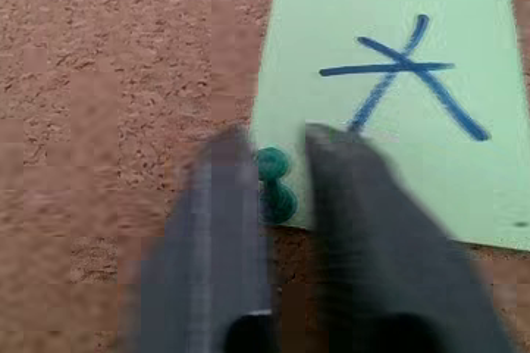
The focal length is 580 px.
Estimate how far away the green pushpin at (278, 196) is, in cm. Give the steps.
Physical span ≈ 1.4 cm
Endpoints: (271, 148), (283, 223)
Apparent span = sqrt((283 - 271)^2 + (223 - 148)^2) = 76 px
Distance = focal length * physical span / apparent span = 580 * 1.4 / 76 = 10.7 cm
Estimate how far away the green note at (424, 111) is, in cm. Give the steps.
Physical span ≈ 5.5 cm
Endpoints: (251, 115), (528, 110)
Apparent span = sqrt((528 - 251)^2 + (115 - 110)^2) = 277 px
Distance = focal length * physical span / apparent span = 580 * 5.5 / 277 = 11.5 cm
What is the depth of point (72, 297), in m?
0.101
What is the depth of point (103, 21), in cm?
15.0
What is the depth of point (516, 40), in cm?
12.5
